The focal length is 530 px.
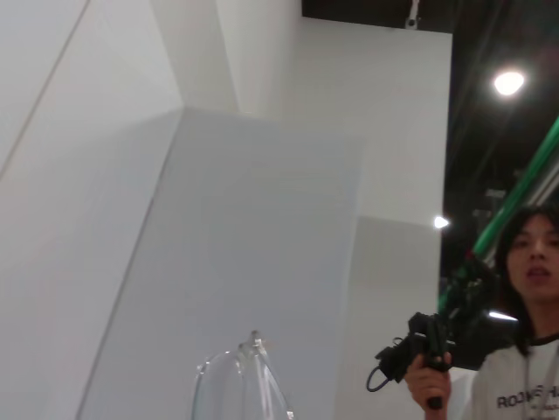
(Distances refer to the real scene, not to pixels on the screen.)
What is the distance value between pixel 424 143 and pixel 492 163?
2.198 m

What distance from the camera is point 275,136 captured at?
1109 millimetres

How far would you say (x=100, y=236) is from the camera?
0.845 m

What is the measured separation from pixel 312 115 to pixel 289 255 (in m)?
1.576

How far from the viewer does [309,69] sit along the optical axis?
2.600 meters

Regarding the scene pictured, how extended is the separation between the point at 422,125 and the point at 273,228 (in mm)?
1623

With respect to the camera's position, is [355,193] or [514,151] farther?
[514,151]

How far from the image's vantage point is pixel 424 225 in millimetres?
2153

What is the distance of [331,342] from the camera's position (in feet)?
2.959

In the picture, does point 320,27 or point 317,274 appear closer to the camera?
point 317,274

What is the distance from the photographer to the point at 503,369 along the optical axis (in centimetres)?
111.8

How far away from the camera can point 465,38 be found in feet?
11.495

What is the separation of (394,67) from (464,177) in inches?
86.02

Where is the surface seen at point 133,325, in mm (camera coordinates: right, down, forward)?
(-240, 194, 916)

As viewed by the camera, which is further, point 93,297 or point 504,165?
point 504,165

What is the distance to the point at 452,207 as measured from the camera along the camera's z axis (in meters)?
4.888

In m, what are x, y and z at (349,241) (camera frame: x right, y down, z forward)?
(0.143, 0.056, 0.996)

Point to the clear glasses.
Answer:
[240, 381]
